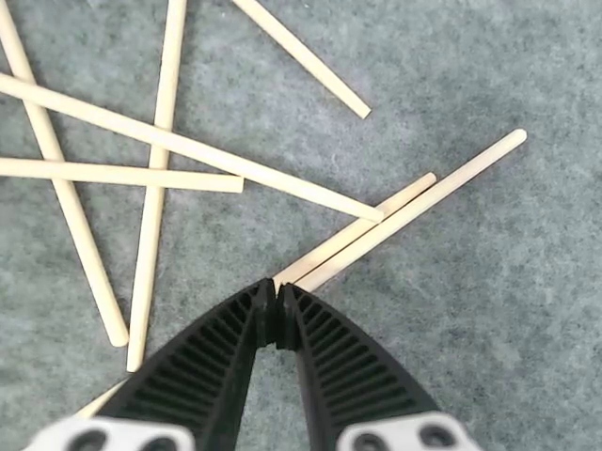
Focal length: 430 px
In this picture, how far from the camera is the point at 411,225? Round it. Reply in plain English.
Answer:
It's roughly 0.16 m from the lens.
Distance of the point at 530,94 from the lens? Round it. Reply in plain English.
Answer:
That's 0.17 m.
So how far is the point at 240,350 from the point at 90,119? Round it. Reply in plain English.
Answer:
Around 0.10 m.
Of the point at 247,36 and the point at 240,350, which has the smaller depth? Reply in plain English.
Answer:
The point at 240,350 is nearer.
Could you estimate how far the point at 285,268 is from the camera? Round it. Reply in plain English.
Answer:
0.15 m, roughly.
